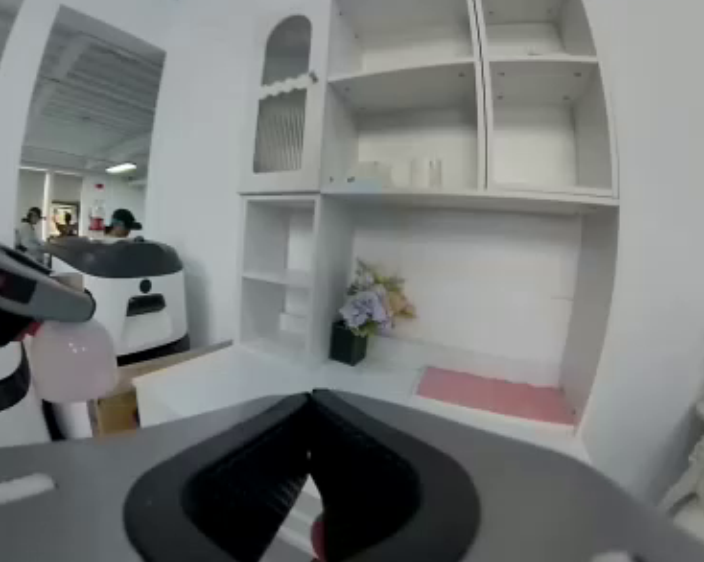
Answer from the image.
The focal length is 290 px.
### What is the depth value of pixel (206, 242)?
123.5 cm

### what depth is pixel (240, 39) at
104.7 cm

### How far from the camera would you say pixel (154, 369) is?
76.5 cm

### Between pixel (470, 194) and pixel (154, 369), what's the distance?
99.3 cm

